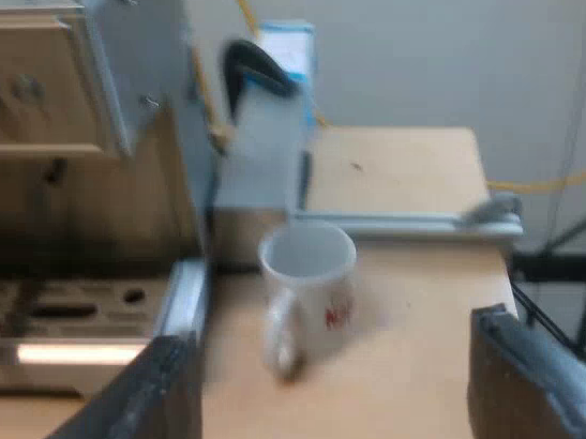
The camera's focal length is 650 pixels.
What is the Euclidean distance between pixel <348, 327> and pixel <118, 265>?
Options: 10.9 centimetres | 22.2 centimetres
22.2 centimetres
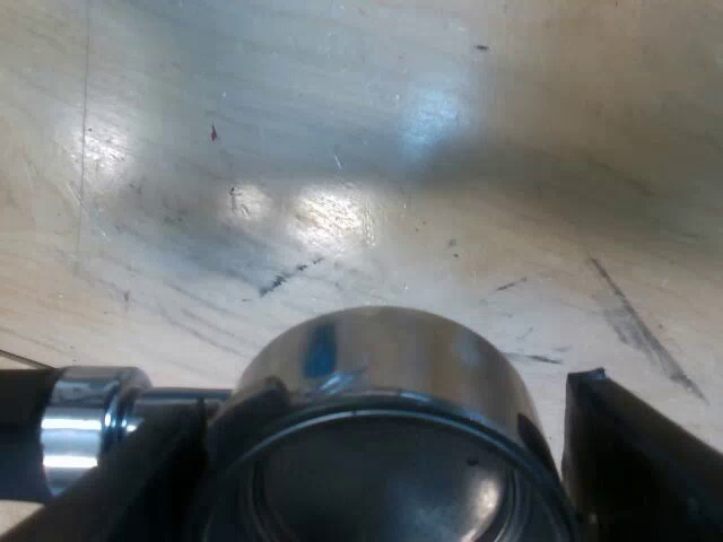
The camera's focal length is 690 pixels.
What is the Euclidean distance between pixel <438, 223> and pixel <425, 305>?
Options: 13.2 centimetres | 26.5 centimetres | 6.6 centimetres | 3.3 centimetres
3.3 centimetres
